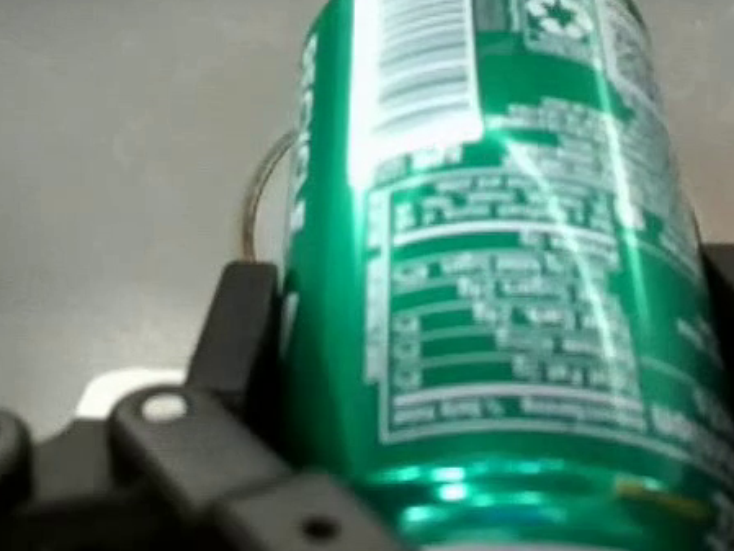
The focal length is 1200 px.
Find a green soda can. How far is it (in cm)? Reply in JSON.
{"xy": [496, 232], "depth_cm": 13.7}
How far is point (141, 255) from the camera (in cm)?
30.3
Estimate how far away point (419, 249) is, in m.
0.14
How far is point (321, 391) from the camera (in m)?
0.13
